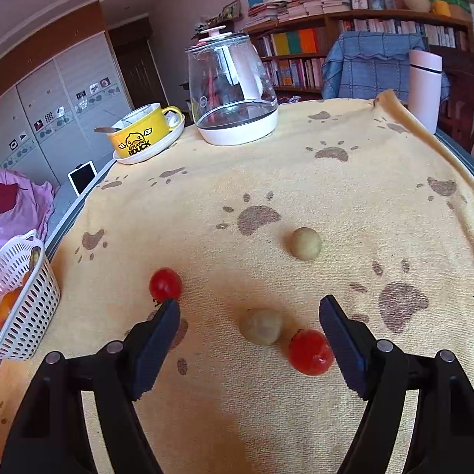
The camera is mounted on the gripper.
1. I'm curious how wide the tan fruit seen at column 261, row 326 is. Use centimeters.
2.9 cm
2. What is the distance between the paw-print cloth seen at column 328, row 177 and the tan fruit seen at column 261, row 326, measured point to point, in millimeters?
193 mm
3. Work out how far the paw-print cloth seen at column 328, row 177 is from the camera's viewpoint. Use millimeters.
259 mm
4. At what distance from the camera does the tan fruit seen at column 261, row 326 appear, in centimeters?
14.0 cm
